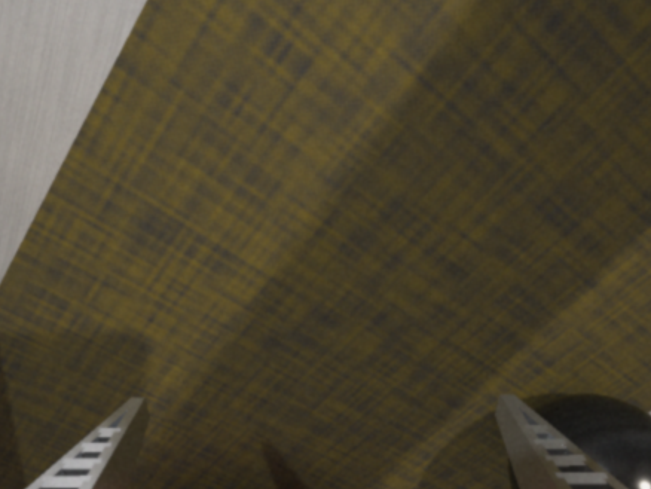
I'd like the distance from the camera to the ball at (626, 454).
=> About 138 millimetres from the camera.
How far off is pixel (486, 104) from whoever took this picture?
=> The depth is 126 millimetres.
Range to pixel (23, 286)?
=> Roughly 145 millimetres.
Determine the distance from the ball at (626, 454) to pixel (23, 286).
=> It comes to 191 millimetres.
